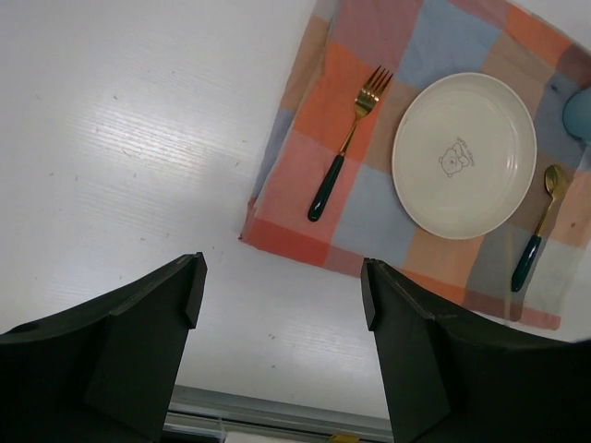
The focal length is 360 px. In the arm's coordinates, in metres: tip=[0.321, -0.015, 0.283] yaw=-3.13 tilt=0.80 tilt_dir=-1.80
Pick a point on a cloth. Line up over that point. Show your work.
Cloth: pixel (426, 41)
Where the gripper would land: (235, 214)
Gap right in the image ≈ 0.218 m
Gap up in the image ≈ 0.199 m
Image right, in the arm's axes = (cos(yaw), sin(yaw)) = (cos(-3.13), sin(-3.13)) = (-1.000, -0.012)
Image up, in the arm's axes = (-sin(yaw), cos(yaw)) = (0.012, -1.000)
Move = gap right * image right + gap up * image up = 0.218 * (-1.000, -0.012) + 0.199 * (0.012, -1.000) = (-0.216, -0.202) m
New position = tip + move = (0.321, -0.015) + (-0.216, -0.202) = (0.105, -0.217) m
Length of the move = sqrt((-0.216)^2 + (-0.202)^2) = 0.296 m
Lined up before the move (within 0.02 m)? 0.296 >= 0.02, so no
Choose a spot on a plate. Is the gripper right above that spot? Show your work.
Plate: pixel (464, 151)
Where the gripper would land: (235, 214)
Gap right in the image ≈ 0.286 m
Gap up in the image ≈ 0.076 m
Image right, in the arm's axes = (cos(yaw), sin(yaw)) = (cos(-3.13), sin(-3.13)) = (-1.000, -0.012)
Image up, in the arm's axes = (-sin(yaw), cos(yaw)) = (0.012, -1.000)
Move = gap right * image right + gap up * image up = 0.286 * (-1.000, -0.012) + 0.076 * (0.012, -1.000) = (-0.285, -0.079) m
New position = tip + move = (0.321, -0.015) + (-0.285, -0.079) = (0.036, -0.094) m
Length of the move = sqrt((-0.285)^2 + (-0.079)^2) = 0.296 m
Lined up (within 0.02 m)? 0.296 >= 0.02, so no
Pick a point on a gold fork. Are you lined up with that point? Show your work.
Gold fork: pixel (367, 97)
Where the gripper would land: (235, 214)
Gap right in the image ≈ 0.150 m
Gap up in the image ≈ 0.132 m
Image right, in the arm's axes = (cos(yaw), sin(yaw)) = (cos(-3.13), sin(-3.13)) = (-1.000, -0.012)
Image up, in the arm's axes = (-sin(yaw), cos(yaw)) = (0.012, -1.000)
Move = gap right * image right + gap up * image up = 0.150 * (-1.000, -0.012) + 0.132 * (0.012, -1.000) = (-0.148, -0.134) m
New position = tip + move = (0.321, -0.015) + (-0.148, -0.134) = (0.173, -0.149) m
Length of the move = sqrt((-0.148)^2 + (-0.134)^2) = 0.200 m
Lined up (within 0.02 m)? 0.200 >= 0.02, so no
